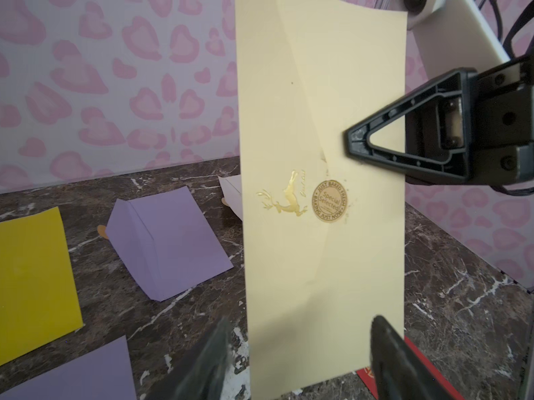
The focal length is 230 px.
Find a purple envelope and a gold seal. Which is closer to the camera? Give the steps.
Purple envelope: pixel (93, 379), depth ≈ 24.1 cm
Gold seal: pixel (328, 200), depth ≈ 13.3 cm
Depths: 13.3 < 24.1
Answer: gold seal
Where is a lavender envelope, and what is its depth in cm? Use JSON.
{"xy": [164, 242], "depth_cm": 38.0}
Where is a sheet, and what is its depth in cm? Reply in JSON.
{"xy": [33, 312], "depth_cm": 26.7}
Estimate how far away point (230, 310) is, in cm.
33.0
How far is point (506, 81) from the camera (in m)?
0.129
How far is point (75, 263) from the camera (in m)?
0.320
